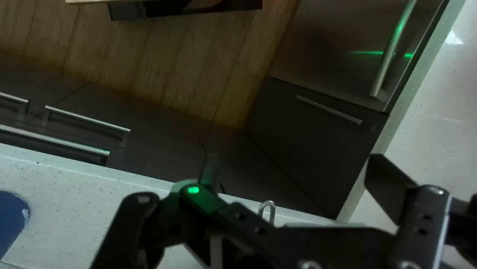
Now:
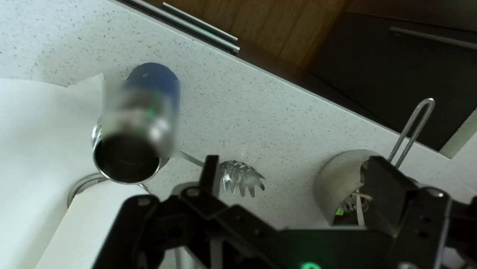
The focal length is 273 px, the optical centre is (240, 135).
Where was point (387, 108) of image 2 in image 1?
[298, 173]
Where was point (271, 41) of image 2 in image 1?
[204, 106]
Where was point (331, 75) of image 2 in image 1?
[259, 136]
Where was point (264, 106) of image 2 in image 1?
hidden
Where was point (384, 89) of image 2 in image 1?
[296, 153]
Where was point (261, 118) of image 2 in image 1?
hidden
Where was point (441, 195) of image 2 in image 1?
on the gripper
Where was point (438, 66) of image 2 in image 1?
[331, 134]
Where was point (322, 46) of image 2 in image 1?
[252, 107]
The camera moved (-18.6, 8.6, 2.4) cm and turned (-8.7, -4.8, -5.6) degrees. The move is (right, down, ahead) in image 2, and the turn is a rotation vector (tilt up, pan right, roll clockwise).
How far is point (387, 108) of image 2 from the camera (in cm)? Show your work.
Match in image 1: (298, 173)
Lens distortion: small
Corrected for the turn = (298, 173) rotated by (8.7, 4.8, 5.6) degrees = (320, 138)
Parallax in x = 320 - 387 = -67 px
Pixels from centre = 320 - 240 = 80 px
Depth = (focal length * move right - pixels from centre * move ahead) / parallax = (273 * (-18.6) - 80 * 2.4) / (-67) = (-5077.8 - 192) / (-67) = -5269.8 / (-67) = 78.7 cm
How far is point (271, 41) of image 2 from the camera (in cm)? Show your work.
Match in image 1: (204, 106)
Lens distortion: small
Corrected for the turn = (204, 106) rotated by (8.7, 4.8, 5.6) degrees = (231, 61)
Parallax in x = 231 - 271 = -40 px
Pixels from centre = 231 - 240 = -9 px
Depth = (focal length * move right - pixels from centre * move ahead) / parallax = (273 * (-18.6) - (-9) * 2.4) / (-40) = (-5077.8 - (-21.6)) / (-40) = -5056.2 / (-40) = 126.4 cm
